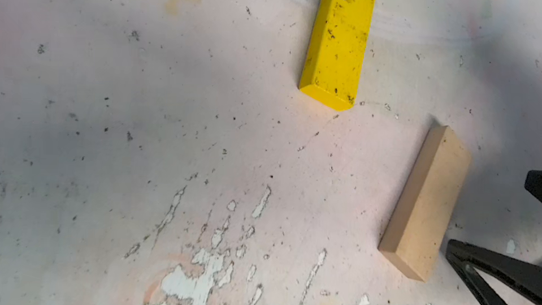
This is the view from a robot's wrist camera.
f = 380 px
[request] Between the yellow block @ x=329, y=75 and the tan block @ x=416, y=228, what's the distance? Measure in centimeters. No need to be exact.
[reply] ~10 centimeters
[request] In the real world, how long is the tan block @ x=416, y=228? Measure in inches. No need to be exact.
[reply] I'd say 4 inches.
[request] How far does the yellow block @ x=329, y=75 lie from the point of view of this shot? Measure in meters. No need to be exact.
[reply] Somewhere near 0.21 meters.
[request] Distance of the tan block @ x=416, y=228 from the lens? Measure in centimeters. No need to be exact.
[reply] 22 centimeters from the camera.
